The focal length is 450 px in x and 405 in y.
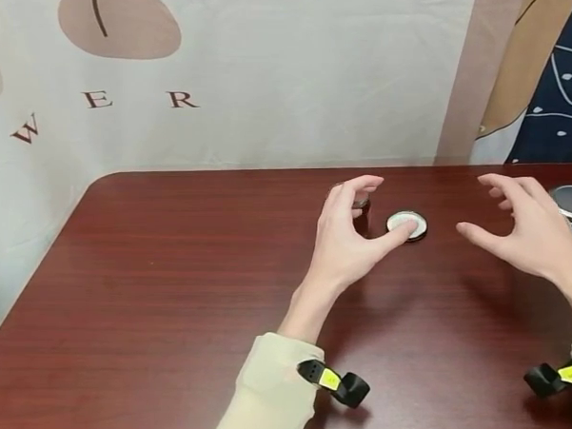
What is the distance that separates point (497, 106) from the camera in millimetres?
585

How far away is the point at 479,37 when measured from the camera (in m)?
0.512

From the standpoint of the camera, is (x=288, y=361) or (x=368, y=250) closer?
(x=288, y=361)

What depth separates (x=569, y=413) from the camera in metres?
0.414

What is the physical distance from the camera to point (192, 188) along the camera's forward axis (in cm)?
74.5

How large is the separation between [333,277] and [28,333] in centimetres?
39.3

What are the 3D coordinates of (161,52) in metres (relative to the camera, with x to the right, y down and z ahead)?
(-0.157, -0.230, 0.588)

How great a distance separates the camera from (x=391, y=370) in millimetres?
471

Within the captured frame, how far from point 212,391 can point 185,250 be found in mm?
223

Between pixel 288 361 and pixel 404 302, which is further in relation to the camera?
pixel 404 302

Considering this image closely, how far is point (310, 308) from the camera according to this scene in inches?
16.33

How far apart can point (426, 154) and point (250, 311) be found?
1.208 feet

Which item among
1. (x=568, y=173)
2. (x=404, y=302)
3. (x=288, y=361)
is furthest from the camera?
(x=568, y=173)

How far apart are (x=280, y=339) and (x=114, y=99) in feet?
1.517

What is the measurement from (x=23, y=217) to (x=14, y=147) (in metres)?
0.112

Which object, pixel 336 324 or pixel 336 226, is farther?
pixel 336 324

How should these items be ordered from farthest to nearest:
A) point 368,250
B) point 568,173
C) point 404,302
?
point 568,173, point 404,302, point 368,250

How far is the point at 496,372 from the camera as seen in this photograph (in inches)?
17.74

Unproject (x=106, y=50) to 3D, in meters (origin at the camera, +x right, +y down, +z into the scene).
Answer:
(-0.228, -0.234, 0.596)

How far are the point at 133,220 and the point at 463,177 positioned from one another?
0.503 meters

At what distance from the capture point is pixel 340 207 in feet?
1.488

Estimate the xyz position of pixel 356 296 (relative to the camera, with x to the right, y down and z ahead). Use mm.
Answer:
(88, 112, 551)

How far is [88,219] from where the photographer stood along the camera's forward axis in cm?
70.7
